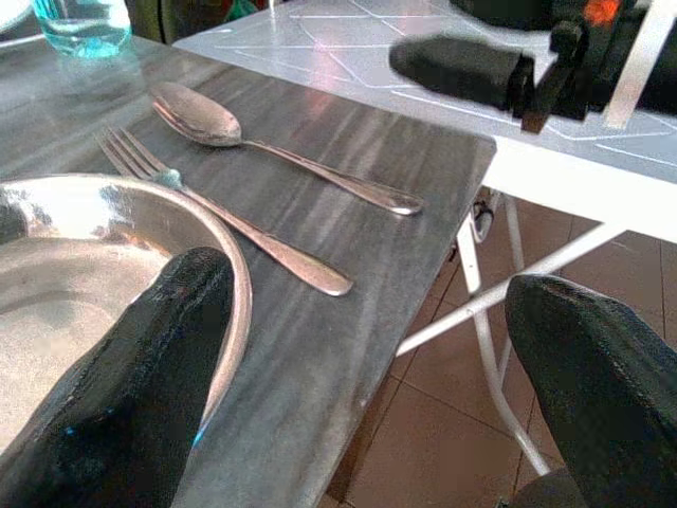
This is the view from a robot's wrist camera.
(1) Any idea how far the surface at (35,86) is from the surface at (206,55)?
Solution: 14.9 centimeters.
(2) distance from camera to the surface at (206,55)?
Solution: 41.1 centimeters.
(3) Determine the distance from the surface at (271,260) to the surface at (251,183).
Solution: 6.7 centimeters.
